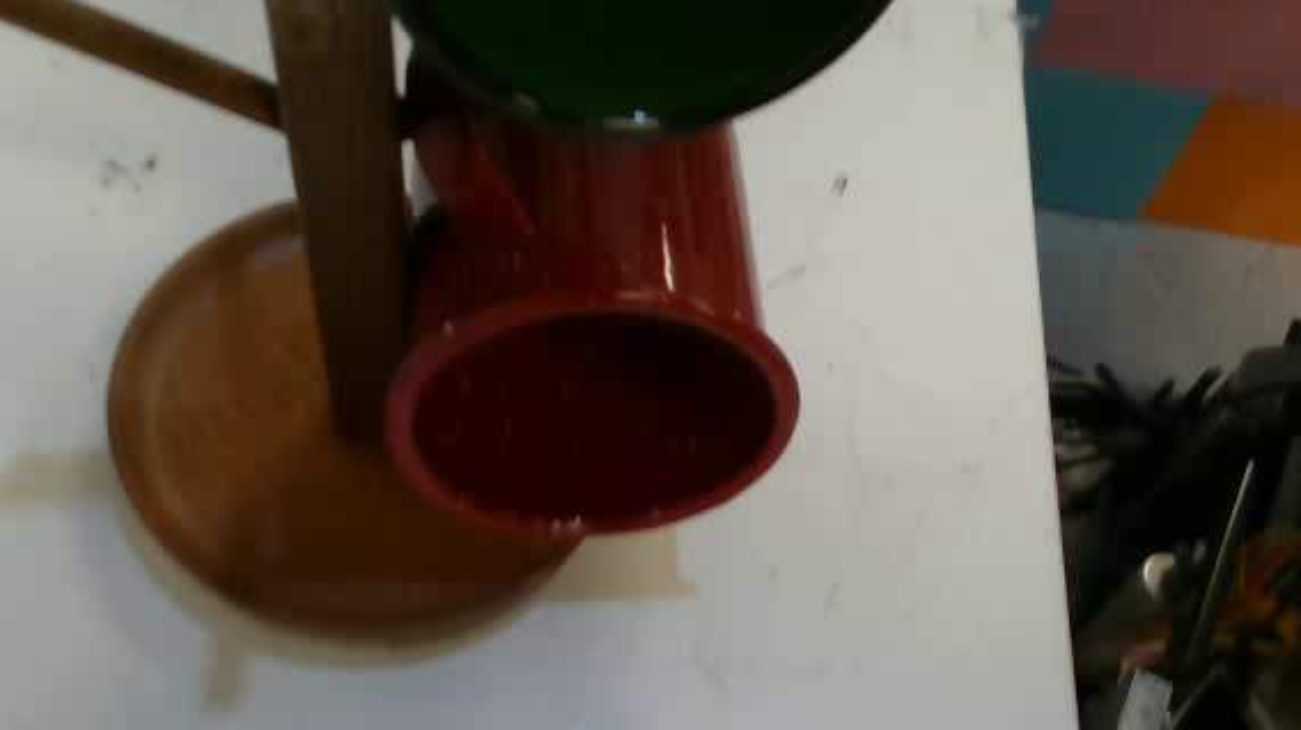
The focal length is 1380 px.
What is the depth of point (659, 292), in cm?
30.0
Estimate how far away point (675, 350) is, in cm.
39.5
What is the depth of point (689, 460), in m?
0.38
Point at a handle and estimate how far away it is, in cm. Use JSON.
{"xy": [90, 35], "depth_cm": 26.9}
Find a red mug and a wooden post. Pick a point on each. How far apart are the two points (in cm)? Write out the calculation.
Red mug: pixel (595, 384), depth ≈ 39.5 cm
Wooden post: pixel (331, 40), depth ≈ 26.2 cm
Difference across the image ≈ 6.3 cm
Depth difference = 39.5 − 26.2 = 13.3 cm
Straight-line distance = √(difference across the image² + depth difference²) = √(6.3² + 13.3²) = 14.7 cm
